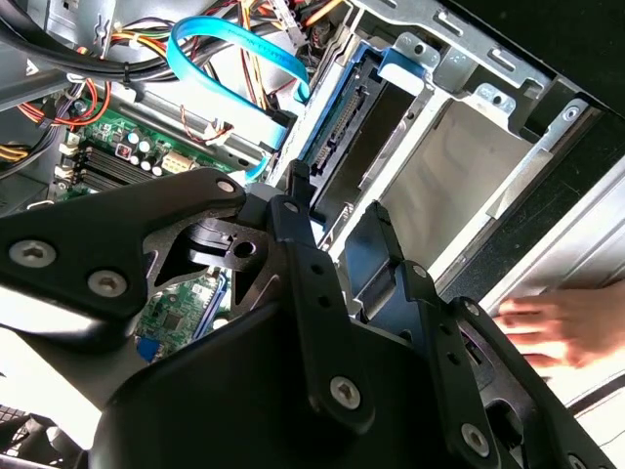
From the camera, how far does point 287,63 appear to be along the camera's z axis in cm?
18.4

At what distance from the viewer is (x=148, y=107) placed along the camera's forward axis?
293 mm

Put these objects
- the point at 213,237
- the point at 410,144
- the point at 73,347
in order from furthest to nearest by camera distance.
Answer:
the point at 410,144
the point at 213,237
the point at 73,347

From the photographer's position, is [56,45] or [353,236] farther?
[56,45]

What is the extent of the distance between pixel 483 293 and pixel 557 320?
25.1 centimetres

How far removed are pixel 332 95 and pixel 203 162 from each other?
17.8cm

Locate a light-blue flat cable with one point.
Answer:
(242,38)

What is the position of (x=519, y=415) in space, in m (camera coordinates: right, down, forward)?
(0.051, 0.045, 0.095)

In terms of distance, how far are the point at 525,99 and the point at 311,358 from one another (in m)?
0.125

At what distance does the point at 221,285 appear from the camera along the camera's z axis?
36.0 cm

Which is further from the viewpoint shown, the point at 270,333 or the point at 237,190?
the point at 237,190

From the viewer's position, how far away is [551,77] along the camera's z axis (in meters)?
0.129

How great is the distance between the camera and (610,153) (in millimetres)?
136

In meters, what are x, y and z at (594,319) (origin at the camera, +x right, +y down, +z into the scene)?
(0.263, 0.081, 0.355)

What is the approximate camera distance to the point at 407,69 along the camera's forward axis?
0.133 metres

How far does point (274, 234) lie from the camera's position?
0.335 ft

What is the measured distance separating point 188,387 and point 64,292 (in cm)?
2.5

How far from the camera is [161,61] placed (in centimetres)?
23.6
